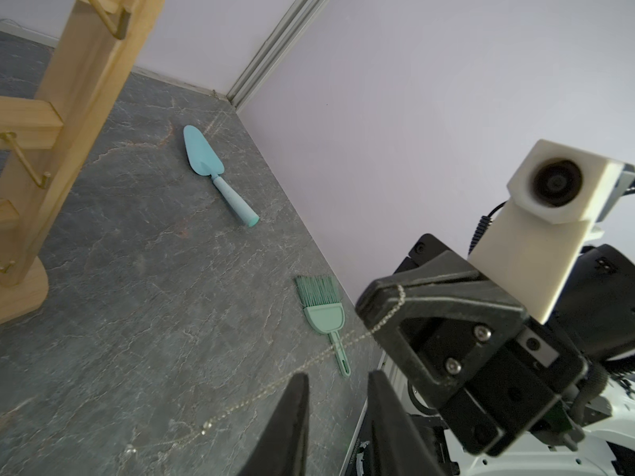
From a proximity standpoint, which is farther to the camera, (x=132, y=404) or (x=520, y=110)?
(x=520, y=110)

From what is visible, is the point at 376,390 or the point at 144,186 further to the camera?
the point at 144,186

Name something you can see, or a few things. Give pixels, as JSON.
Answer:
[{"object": "necklace", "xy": [398, 304]}]

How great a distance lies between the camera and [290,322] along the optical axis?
1.548ft

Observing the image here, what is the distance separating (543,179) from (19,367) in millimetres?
379

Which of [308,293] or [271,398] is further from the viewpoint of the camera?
[308,293]

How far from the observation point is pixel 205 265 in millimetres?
404

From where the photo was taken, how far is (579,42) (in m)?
0.451

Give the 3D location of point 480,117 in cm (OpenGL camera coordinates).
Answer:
(34.1, 23.6, -53.4)

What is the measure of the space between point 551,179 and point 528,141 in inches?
21.06

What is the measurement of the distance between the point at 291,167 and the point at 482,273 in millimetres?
638

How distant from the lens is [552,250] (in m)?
0.115

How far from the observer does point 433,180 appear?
591 millimetres

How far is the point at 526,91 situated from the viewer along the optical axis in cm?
49.5

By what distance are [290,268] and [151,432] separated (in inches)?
12.60

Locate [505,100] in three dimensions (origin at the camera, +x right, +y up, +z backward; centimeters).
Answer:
(37.9, 26.0, -51.2)

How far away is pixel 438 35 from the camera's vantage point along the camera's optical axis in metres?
0.538

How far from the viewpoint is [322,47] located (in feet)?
2.082
